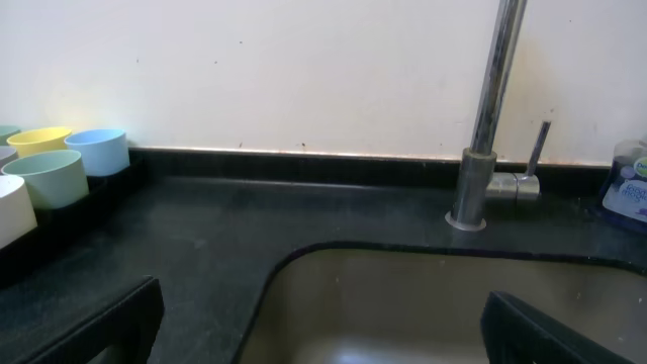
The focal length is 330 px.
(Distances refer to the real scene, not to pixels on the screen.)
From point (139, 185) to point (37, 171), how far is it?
4.89 inches

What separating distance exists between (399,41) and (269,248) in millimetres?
304

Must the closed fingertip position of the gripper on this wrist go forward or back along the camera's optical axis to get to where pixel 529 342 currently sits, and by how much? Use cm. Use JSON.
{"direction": "back", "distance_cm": 2.1}

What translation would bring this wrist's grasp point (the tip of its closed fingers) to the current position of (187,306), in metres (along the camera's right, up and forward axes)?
(-0.123, -0.076, 0.203)

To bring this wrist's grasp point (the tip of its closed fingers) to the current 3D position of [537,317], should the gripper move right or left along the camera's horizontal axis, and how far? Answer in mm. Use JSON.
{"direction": "right", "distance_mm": 50}

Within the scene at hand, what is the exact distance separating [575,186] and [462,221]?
195mm

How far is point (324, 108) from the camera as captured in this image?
1.554 ft

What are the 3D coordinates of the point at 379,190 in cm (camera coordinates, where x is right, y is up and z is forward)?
(8.5, -0.8, 48.8)

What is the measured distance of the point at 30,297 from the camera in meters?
0.31

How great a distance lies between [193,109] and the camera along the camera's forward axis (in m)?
0.50

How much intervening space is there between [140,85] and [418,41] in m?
0.40

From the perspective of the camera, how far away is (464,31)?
408mm

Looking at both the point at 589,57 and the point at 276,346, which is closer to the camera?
the point at 276,346

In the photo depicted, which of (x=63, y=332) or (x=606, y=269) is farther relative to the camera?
(x=606, y=269)

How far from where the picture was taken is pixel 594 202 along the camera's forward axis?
0.44 meters

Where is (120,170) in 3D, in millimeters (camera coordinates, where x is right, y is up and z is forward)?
(-293, 22, 480)

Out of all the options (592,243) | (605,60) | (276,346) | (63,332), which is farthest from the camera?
(605,60)

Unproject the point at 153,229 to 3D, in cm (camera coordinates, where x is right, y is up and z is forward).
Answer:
(-21.1, -5.5, 41.2)

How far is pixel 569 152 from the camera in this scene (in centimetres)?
45.9

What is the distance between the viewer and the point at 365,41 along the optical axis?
427mm

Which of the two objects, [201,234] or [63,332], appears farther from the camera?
[201,234]

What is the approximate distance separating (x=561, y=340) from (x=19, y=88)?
72.0cm

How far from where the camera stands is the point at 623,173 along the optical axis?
38.8cm

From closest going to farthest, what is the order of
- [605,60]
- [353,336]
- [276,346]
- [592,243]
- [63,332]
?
1. [63,332]
2. [276,346]
3. [353,336]
4. [592,243]
5. [605,60]

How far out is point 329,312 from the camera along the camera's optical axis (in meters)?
0.34

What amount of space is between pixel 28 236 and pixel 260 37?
13.64 inches

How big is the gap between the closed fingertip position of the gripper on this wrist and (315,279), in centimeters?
26.4
